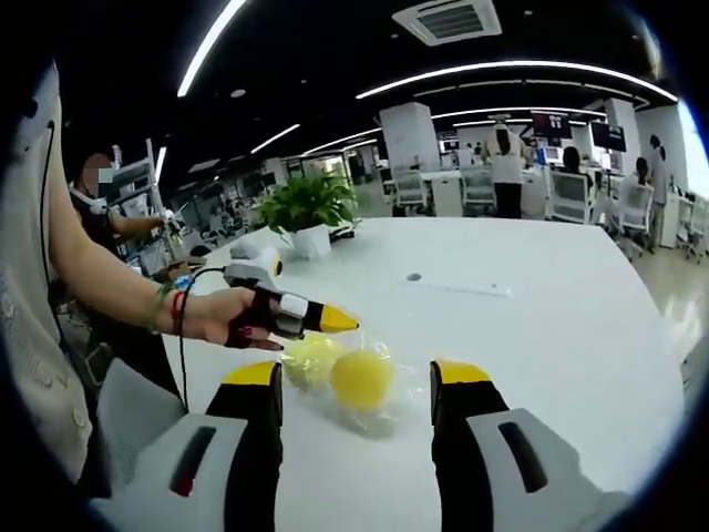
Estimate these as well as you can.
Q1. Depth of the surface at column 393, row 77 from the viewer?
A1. 316.6 cm

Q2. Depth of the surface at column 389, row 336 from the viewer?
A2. 42.3 cm

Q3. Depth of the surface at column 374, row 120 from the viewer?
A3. 526.6 cm

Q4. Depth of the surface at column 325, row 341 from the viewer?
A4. 38.8 cm

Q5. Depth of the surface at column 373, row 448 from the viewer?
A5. 22.4 cm

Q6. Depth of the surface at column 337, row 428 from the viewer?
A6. 26.1 cm

